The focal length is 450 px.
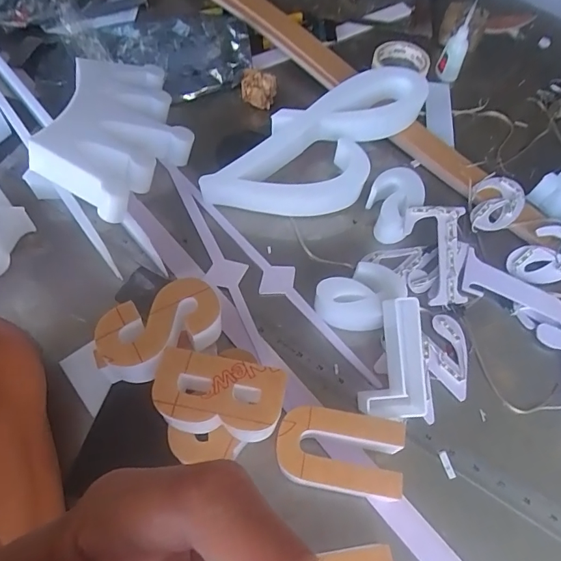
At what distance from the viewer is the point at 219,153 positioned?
0.666 metres

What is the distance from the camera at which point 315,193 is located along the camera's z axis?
569 mm

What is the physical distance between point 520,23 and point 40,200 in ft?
2.851

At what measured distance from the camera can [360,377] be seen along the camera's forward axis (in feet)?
1.549

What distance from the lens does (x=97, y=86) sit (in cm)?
59.1

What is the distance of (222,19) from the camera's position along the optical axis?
0.732 m

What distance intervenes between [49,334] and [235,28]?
1.794 feet

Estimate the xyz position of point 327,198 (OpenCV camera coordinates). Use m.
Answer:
(0.060, -0.105, 0.574)

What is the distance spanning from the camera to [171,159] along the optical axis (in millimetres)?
592

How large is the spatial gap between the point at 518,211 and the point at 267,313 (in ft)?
1.138

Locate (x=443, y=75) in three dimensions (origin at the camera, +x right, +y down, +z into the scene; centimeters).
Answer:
(26.4, -33.1, 72.5)

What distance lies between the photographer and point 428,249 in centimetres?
54.7

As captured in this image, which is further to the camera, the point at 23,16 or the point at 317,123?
the point at 23,16

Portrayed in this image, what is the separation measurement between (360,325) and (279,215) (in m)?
0.184

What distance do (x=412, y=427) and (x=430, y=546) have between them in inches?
3.98

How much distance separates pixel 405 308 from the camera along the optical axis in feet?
1.449

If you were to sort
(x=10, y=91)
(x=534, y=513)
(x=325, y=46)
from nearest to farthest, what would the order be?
(x=534, y=513)
(x=10, y=91)
(x=325, y=46)

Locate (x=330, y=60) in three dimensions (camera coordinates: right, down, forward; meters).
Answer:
(0.087, -0.385, 0.784)

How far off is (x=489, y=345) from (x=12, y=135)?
675mm

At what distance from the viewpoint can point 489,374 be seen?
0.484m

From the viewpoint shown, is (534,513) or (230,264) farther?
(230,264)

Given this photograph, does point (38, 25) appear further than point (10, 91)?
Yes

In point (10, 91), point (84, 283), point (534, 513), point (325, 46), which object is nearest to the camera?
point (534, 513)
